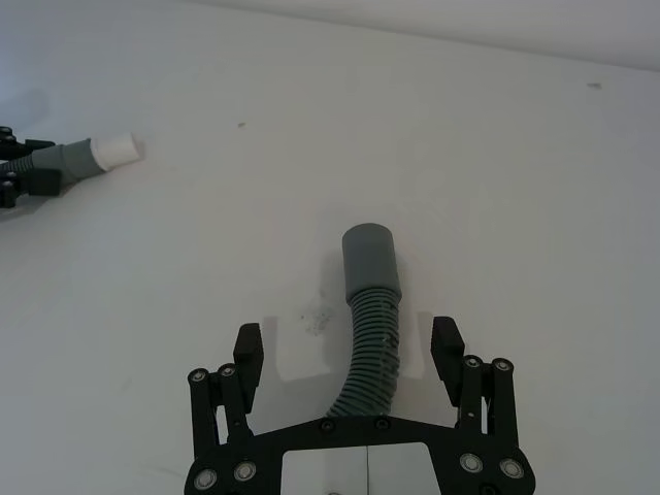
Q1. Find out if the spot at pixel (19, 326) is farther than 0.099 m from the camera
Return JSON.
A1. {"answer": true}

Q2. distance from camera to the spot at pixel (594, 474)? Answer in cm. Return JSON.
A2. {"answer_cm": 16.9}

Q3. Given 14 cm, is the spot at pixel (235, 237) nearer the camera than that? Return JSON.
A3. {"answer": false}

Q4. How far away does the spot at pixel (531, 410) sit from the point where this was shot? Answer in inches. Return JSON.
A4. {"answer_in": 7.2}

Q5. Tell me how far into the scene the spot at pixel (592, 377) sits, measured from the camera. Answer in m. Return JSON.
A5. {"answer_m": 0.190}

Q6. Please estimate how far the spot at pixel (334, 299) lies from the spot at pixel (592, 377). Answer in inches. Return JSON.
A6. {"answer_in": 5.1}

